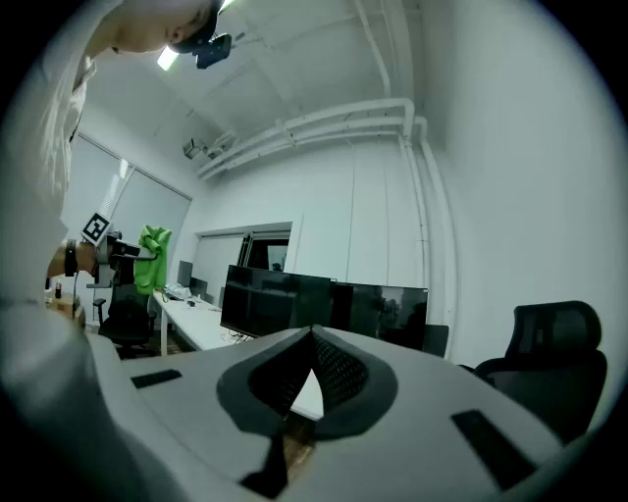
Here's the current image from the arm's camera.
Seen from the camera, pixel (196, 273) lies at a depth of 210 cm.
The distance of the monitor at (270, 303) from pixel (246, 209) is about 151 cm.
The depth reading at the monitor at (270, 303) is 68 cm.
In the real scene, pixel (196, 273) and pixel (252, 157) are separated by 203 cm, point to point.
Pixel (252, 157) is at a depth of 176 cm.
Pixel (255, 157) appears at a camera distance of 175 cm.
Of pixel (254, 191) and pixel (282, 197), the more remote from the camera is pixel (254, 191).
